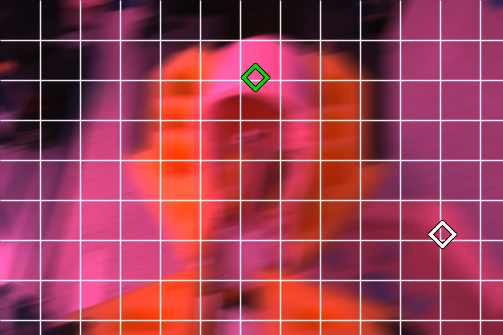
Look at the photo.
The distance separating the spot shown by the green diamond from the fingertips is 6 centimetres.
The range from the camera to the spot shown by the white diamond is 30 centimetres.
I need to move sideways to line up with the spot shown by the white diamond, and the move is 19 centimetres right.
